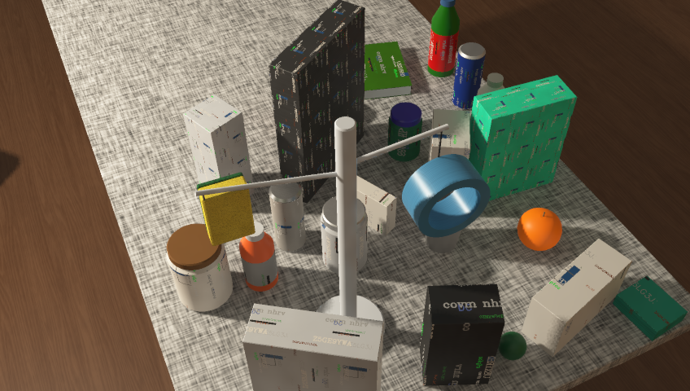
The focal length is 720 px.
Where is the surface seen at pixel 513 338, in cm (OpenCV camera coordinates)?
(25.1, 21.3, 107.9)

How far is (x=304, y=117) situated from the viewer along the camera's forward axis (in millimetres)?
1180

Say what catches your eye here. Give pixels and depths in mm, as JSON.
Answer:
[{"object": "bottle", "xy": [443, 40], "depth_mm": 1490}, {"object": "box", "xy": [520, 134], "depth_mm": 1215}, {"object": "sponge", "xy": [227, 210], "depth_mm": 848}]

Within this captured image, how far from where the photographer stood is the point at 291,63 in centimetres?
112.2

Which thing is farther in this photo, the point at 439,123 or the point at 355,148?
the point at 439,123

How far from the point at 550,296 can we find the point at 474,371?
6.21 inches

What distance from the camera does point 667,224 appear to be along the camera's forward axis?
2432 millimetres

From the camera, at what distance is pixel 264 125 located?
4.810 feet

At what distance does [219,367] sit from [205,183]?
1.246 feet

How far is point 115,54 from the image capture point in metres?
1.630

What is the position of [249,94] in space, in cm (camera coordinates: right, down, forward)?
(-20.2, -21.2, 153.0)

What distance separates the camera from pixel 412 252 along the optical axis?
1.244m

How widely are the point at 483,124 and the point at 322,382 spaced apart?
511 millimetres

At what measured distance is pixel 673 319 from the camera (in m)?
1.115

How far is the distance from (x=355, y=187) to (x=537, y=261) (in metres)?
0.474

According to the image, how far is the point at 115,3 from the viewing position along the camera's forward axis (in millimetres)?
1768

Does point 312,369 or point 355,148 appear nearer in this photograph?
point 355,148

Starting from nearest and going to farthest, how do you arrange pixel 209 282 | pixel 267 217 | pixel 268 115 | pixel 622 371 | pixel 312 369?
pixel 312 369
pixel 209 282
pixel 267 217
pixel 268 115
pixel 622 371
